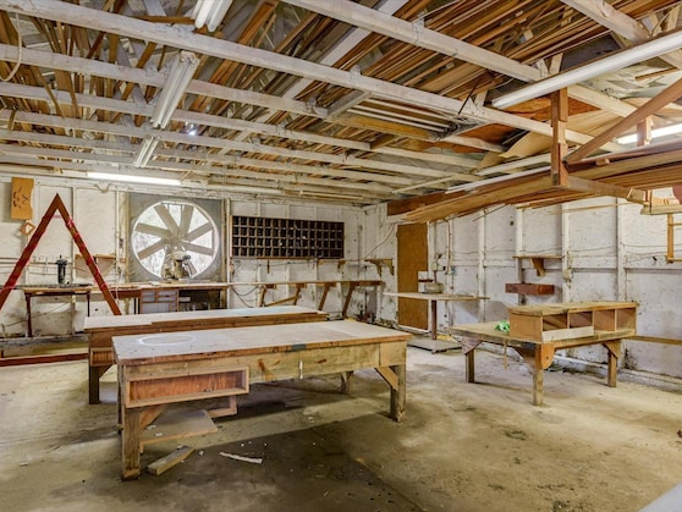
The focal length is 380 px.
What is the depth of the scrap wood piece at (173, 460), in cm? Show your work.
Endpoints: (149, 473), (193, 447)
Real span: about 33.0 cm
Span in pixels = sqrt((193 - 149)^2 + (473 - 447)^2) = 51 px
Depth = focal length * real span / span in pixels = 380 * 33.0 / 51 = 245.9 cm
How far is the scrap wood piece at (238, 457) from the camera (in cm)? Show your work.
Endpoints: (219, 454), (262, 462)
Real span: about 29.5 cm
Span in pixels = sqrt((262 - 219)^2 + (462 - 454)^2) = 44 px
Depth = focal length * real span / span in pixels = 380 * 29.5 / 44 = 254.8 cm
